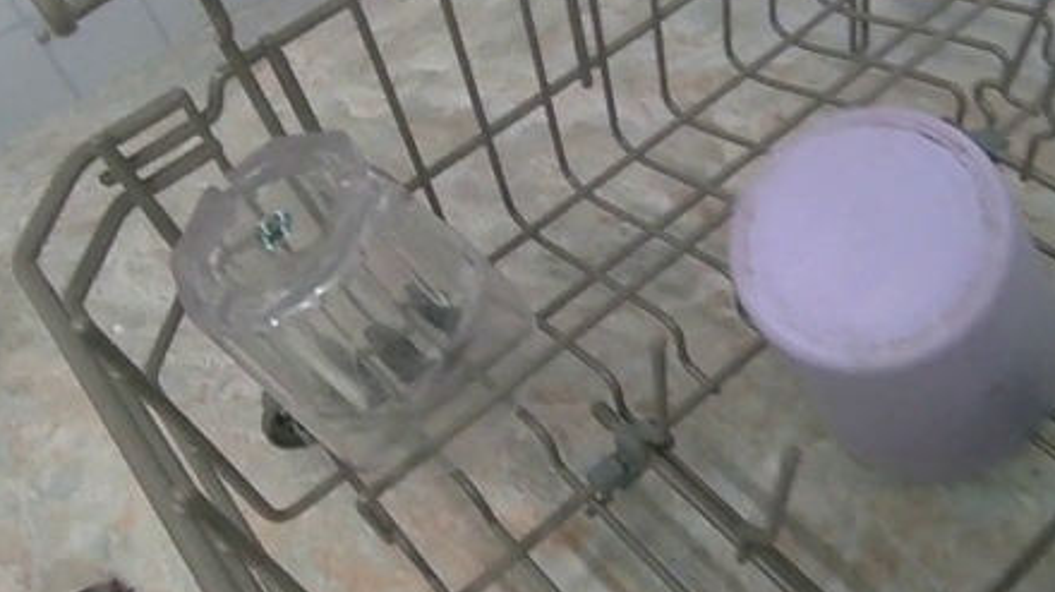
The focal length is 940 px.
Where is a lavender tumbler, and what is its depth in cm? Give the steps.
Position in the image: (890, 272)
Opposite edges: (789, 359), (1024, 228)
Size in the image = √((1024 - 789)² + (359 - 228)²) = 269 px
Real size ≈ 5.5 cm
Distance = focal length · real size / size in the image = 940 · 5.5 / 269 = 19.2 cm
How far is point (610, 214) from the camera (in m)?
0.427
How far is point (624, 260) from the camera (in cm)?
40.5
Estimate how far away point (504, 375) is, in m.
0.294
